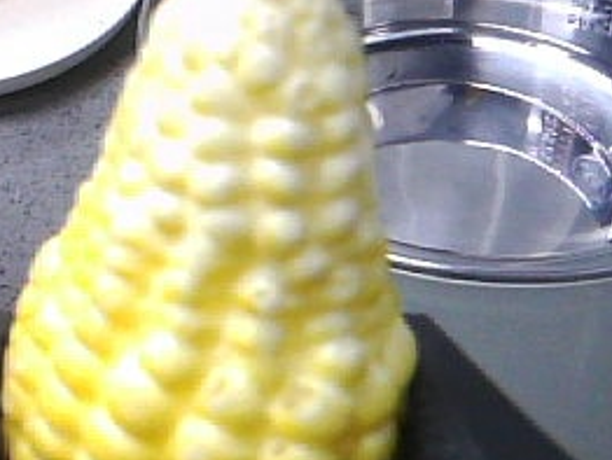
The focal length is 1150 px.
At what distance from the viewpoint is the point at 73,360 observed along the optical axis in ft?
0.305

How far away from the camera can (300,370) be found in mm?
92

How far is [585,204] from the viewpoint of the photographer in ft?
1.582

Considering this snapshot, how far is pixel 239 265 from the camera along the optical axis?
0.089 meters

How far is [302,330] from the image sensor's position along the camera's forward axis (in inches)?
3.60

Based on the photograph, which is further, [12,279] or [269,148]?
[12,279]

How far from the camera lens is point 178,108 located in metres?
0.089

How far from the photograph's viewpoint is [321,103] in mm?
89

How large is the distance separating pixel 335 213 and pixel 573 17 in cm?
41.1

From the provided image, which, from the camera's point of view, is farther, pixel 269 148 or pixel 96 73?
pixel 96 73

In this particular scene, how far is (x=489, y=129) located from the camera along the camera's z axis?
504 mm

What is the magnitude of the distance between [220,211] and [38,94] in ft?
1.667

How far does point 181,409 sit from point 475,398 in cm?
2.6

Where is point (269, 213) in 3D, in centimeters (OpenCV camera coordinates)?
(-0.3, -0.1, 8.9)

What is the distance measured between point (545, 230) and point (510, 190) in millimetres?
23

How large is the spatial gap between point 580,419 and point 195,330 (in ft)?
0.980

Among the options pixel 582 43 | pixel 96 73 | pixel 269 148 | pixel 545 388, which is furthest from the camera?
pixel 96 73

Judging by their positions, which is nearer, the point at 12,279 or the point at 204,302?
the point at 204,302

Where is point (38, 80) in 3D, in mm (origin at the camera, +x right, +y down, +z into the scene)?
(-136, -75, 575)

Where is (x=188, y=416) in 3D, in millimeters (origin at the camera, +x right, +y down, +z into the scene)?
(-9, 14, 90)

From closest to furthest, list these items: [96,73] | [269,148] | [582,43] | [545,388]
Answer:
[269,148], [545,388], [582,43], [96,73]

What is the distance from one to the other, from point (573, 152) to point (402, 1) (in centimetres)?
9.5

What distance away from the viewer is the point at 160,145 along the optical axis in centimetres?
9.0
